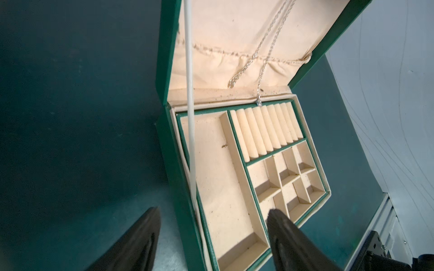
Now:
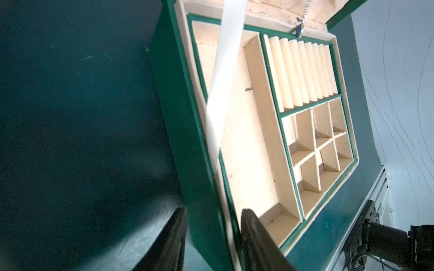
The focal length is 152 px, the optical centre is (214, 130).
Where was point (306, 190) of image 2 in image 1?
hidden
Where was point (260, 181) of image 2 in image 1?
[234, 215]
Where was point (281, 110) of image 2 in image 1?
[247, 160]
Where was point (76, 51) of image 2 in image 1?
[112, 133]
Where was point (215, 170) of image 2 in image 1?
[195, 209]
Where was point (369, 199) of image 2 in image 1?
[372, 230]
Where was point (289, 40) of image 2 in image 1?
[252, 108]
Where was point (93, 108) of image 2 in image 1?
[120, 168]
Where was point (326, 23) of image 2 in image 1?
[288, 84]
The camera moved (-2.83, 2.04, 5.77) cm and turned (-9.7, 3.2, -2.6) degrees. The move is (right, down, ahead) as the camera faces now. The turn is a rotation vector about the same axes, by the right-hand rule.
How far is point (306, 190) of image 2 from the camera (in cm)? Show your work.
Same point in image 1: hidden, so can't triangulate
Depth by eye ≈ 15.5 cm
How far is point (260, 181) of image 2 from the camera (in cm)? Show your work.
Same point in image 1: (234, 215)
Lens distortion: small, but non-square pixels can throw off triangulation
Depth by eye ≈ 12.3 cm
